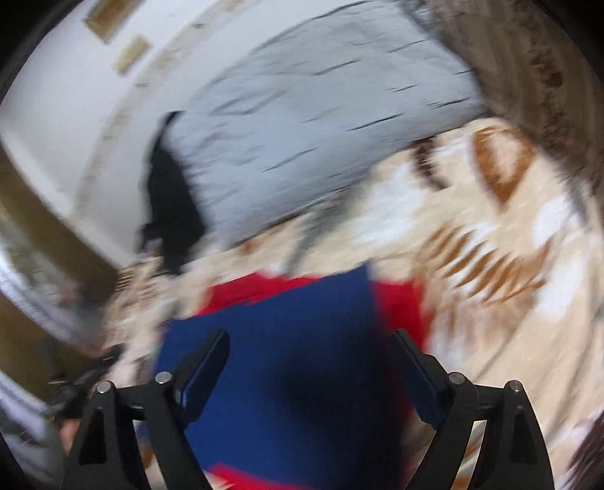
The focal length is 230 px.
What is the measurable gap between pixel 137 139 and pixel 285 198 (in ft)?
2.75

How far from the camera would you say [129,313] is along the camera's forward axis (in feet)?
2.02

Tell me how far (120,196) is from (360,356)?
127.5cm

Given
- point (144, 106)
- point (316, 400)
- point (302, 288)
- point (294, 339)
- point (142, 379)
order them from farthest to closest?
1. point (144, 106)
2. point (142, 379)
3. point (302, 288)
4. point (294, 339)
5. point (316, 400)

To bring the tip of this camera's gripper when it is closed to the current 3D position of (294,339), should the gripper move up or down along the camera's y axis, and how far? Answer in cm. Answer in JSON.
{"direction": "down", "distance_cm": 4.0}

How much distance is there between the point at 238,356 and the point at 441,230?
0.27 metres

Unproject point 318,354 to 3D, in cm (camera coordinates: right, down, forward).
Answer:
(1.2, 8.5, 20.8)

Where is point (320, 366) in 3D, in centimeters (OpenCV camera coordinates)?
(1.3, 9.4, 20.0)

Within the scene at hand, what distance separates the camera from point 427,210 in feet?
0.81

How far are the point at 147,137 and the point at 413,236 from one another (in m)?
0.99

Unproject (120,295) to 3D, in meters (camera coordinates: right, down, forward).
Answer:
(-0.761, 0.124, 0.722)

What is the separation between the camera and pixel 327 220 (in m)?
0.34

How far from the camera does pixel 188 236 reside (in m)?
0.57

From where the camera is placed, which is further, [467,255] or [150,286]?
[150,286]

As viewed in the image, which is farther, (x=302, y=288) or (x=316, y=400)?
(x=302, y=288)

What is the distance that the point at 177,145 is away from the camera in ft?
1.32

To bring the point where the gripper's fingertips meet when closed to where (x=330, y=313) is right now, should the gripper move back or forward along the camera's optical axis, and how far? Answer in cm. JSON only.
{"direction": "forward", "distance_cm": 9.9}

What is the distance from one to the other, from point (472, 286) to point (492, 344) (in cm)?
6.0

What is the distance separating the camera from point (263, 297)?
295 mm

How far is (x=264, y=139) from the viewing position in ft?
1.10

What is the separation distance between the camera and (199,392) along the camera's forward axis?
0.07 m

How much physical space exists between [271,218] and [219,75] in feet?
1.13

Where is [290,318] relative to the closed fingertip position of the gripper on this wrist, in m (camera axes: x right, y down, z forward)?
(-0.019, 0.022, 0.121)

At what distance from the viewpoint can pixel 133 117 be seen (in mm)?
578

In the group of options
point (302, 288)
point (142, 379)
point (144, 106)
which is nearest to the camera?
point (302, 288)

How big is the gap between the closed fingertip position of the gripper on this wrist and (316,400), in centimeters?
10.0

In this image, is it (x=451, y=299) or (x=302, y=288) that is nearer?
(x=451, y=299)
